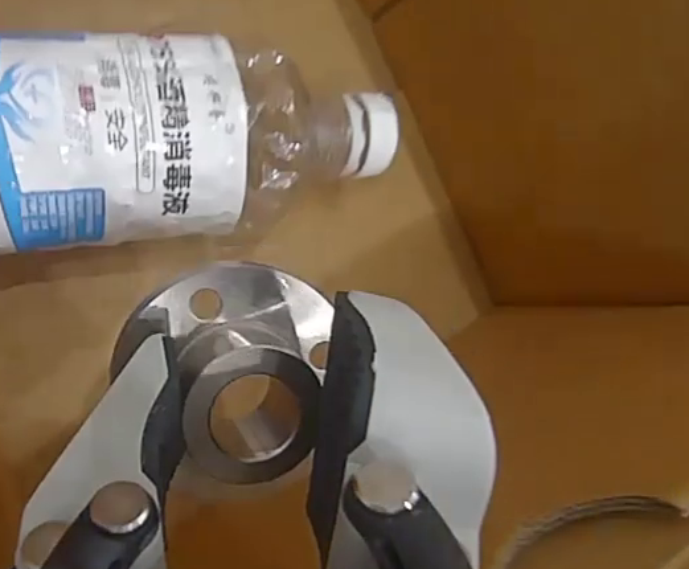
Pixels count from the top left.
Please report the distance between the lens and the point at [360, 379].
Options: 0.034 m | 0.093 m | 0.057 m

0.093 m

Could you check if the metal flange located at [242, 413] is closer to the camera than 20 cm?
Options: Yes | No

Yes

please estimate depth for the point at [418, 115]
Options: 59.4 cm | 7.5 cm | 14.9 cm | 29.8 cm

29.8 cm

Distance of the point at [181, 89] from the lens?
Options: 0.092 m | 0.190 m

0.190 m

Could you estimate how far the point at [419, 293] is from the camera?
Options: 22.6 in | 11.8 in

11.8 in

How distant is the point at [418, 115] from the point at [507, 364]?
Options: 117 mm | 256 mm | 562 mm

117 mm

